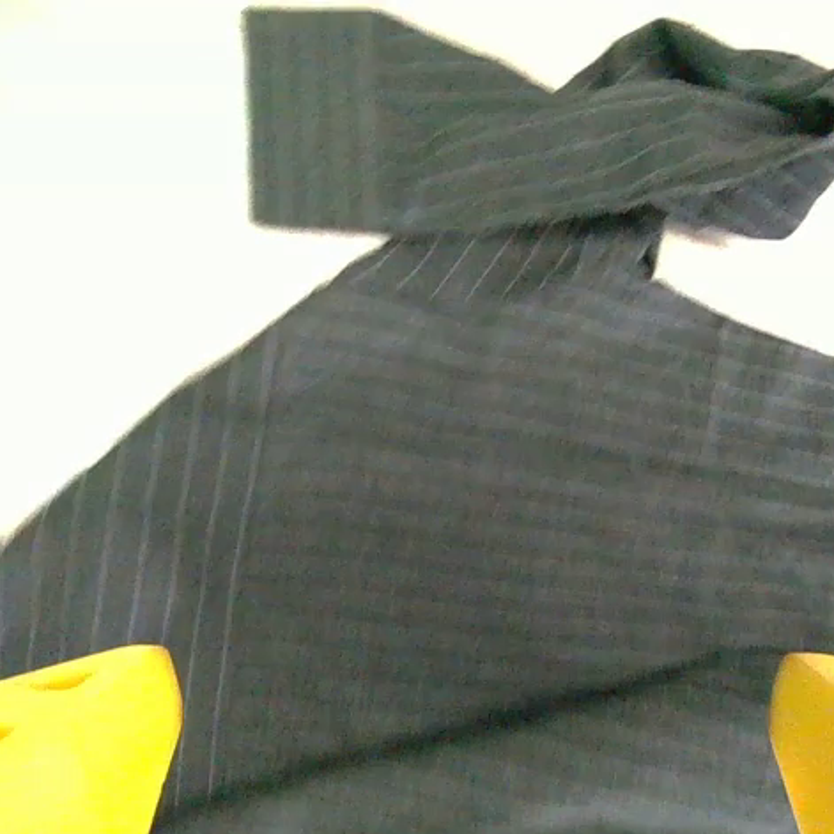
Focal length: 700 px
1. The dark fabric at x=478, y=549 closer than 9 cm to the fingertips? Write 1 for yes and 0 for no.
0
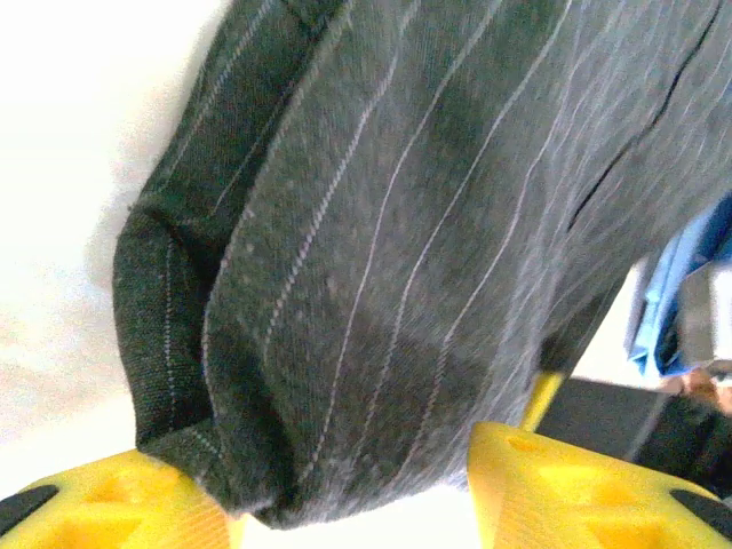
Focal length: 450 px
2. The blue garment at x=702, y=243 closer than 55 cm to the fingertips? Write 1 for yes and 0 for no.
1
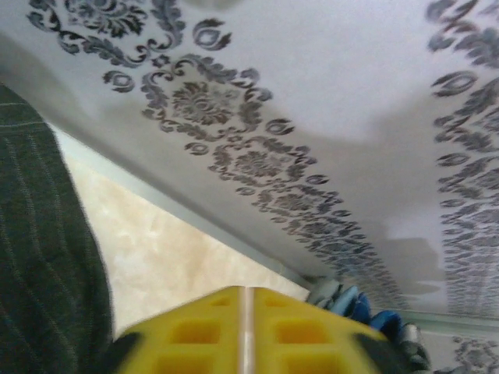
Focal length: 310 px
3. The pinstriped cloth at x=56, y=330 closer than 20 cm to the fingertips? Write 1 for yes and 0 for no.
1
